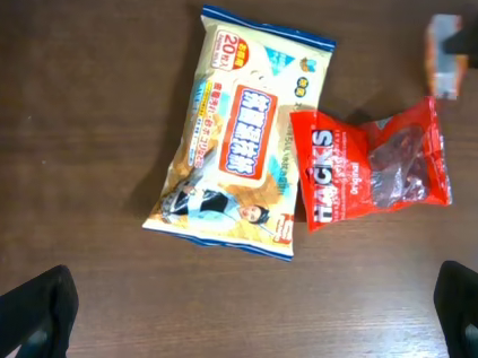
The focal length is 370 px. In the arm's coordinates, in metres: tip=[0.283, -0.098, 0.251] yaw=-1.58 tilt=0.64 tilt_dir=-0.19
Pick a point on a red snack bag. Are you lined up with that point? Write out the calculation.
Red snack bag: at (371, 172)
Going straight down, the gripper lands at: (223, 238)
Error right in the picture ≈ 0.136 m
Error up in the picture ≈ 0.060 m
Picture right, in the arm's axes = (cos(yaw), sin(yaw)) = (cos(-1.58), sin(-1.58)) = (-0.009, -1.000)
Picture up, in the arm's axes = (-sin(yaw), cos(yaw)) = (1.000, -0.009)
Move = error right × picture right + error up × picture up = 0.136 × (-0.009, -1.000) + 0.060 × (1.000, -0.009) = (0.059, -0.137) m
Target = tip + move = (0.283, -0.098) + (0.059, -0.137) = (0.342, -0.235) m
Distance to move = √(0.059² + (-0.137)²) = 0.149 m
Lined up (within 0.02 m)? 0.149 ≥ 0.02, so no
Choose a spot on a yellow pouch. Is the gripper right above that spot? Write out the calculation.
Yellow pouch: at (240, 137)
Going straight down, the gripper lands at: (223, 238)
Error right in the picture ≈ 0.014 m
Error up in the picture ≈ 0.090 m
Picture right, in the arm's axes = (cos(yaw), sin(yaw)) = (cos(-1.58), sin(-1.58)) = (-0.009, -1.000)
Picture up, in the arm's axes = (-sin(yaw), cos(yaw)) = (1.000, -0.009)
Move = error right × picture right + error up × picture up = 0.014 × (-0.009, -1.000) + 0.090 × (1.000, -0.009) = (0.090, -0.015) m
Target = tip + move = (0.283, -0.098) + (0.090, -0.015) = (0.373, -0.113) m
Distance to move = √(0.090² + (-0.015)²) = 0.091 m
Lined up (within 0.02 m)? 0.091 ≥ 0.02, so no
